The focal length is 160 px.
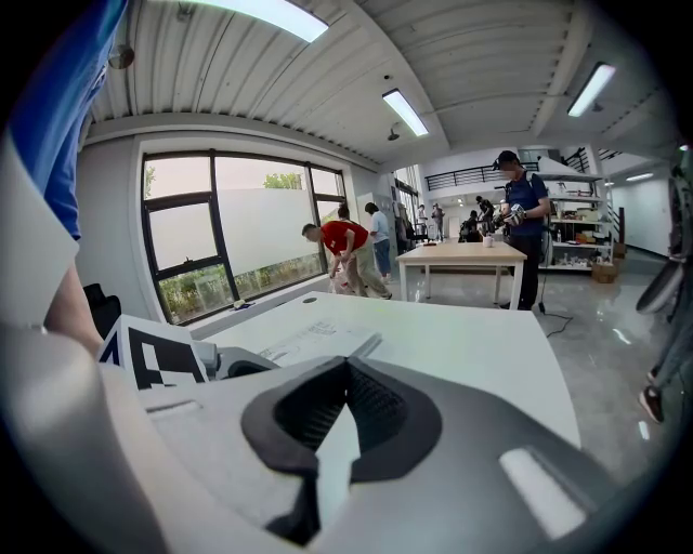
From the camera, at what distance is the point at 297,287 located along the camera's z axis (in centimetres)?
257.5

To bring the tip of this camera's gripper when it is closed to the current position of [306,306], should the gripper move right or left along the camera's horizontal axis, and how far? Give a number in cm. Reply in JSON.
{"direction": "left", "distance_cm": 14.4}

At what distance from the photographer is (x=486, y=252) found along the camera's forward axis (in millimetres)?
1045

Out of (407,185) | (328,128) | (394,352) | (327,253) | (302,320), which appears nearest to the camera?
(394,352)

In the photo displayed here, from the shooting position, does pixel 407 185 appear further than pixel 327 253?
Yes

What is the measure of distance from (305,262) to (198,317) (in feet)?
6.269

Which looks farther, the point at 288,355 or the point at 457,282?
the point at 457,282

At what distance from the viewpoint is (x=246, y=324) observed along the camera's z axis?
510 mm

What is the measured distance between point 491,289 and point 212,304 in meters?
4.068

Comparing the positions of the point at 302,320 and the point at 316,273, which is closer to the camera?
the point at 302,320

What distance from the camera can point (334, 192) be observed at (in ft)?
10.967

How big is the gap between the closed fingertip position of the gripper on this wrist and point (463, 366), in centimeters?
24.4

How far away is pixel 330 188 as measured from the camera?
3272mm

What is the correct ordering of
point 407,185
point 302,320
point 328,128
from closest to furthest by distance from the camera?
point 302,320 → point 328,128 → point 407,185

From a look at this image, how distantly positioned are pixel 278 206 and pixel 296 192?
0.462 m

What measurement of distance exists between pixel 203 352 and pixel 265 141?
9.272ft

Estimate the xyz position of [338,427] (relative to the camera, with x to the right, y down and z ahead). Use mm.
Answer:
(-12, 192, 163)

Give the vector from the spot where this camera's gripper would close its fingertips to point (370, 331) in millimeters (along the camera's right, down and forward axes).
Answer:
(58, 69, 245)

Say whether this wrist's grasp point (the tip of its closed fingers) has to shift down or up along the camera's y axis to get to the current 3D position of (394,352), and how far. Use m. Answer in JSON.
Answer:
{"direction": "down", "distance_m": 0.092}

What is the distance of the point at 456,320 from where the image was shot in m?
0.340

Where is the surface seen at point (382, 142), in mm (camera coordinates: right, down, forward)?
(718, -2785, 2774)

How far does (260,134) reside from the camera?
1662 mm

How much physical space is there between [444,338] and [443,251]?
4.356 ft

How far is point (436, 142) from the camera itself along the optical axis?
271.8 centimetres

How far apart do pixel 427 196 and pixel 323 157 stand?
13.210ft

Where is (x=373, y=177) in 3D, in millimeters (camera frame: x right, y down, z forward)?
(650, -2572, 3839)

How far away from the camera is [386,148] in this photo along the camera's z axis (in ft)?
10.047
